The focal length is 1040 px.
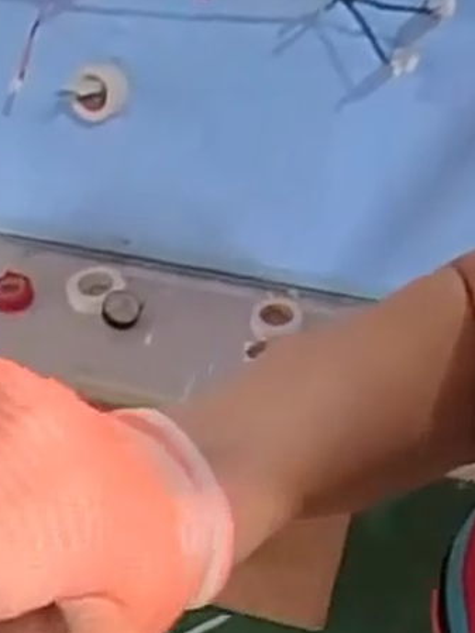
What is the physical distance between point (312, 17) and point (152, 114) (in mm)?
215

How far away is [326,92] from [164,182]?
218 mm

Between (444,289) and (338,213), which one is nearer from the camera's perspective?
(444,289)

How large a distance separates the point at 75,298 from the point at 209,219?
0.193 metres

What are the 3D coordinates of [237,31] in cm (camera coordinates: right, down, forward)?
(-0.1, -31.0, 120.0)

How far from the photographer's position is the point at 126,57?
4.048 feet

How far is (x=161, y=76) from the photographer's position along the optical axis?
1237 millimetres

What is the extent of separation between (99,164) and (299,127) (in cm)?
24.8

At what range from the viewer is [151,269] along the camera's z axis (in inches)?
53.23

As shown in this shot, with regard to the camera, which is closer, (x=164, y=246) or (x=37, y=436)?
(x=37, y=436)

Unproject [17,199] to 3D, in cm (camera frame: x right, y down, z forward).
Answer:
(-27.8, -14.5, 134.0)

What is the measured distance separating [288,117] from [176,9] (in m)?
0.170

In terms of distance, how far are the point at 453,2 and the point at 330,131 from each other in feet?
0.595

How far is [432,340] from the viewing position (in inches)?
15.10

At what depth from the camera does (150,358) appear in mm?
1259

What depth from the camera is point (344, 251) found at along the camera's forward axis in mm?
1237

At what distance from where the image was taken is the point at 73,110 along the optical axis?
1257 mm

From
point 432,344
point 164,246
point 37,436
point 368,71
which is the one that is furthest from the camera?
point 164,246

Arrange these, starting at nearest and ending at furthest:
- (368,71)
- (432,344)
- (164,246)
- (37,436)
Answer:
1. (37,436)
2. (432,344)
3. (368,71)
4. (164,246)

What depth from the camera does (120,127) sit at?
1.259 m

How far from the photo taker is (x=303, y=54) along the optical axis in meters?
1.186

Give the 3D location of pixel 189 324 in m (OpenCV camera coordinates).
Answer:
(-0.059, 0.012, 1.276)

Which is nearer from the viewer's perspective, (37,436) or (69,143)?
(37,436)
